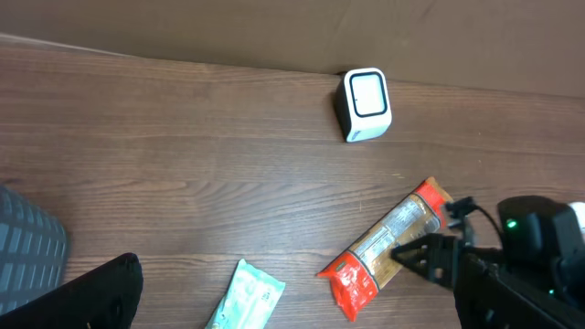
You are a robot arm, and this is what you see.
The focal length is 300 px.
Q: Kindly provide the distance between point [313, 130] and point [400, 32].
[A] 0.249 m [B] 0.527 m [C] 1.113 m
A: A
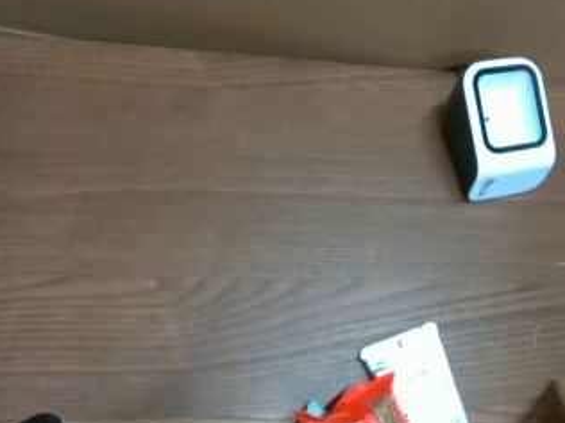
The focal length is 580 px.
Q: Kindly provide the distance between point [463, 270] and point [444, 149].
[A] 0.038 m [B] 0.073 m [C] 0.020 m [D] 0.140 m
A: D
